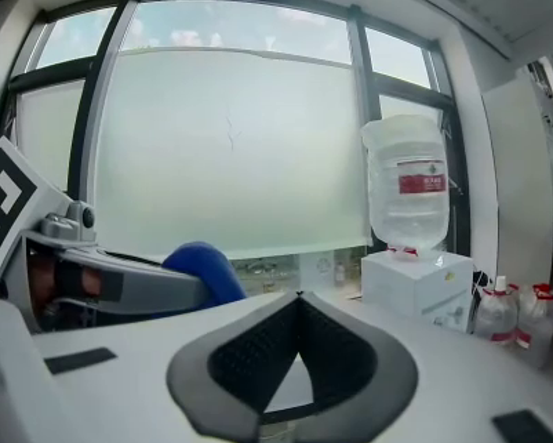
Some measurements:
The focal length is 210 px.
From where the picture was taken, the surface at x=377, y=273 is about 64 centimetres away.
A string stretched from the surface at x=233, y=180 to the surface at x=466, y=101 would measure 185 centimetres.
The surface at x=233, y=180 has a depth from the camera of 108 centimetres.
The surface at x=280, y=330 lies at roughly 10 centimetres from the camera.
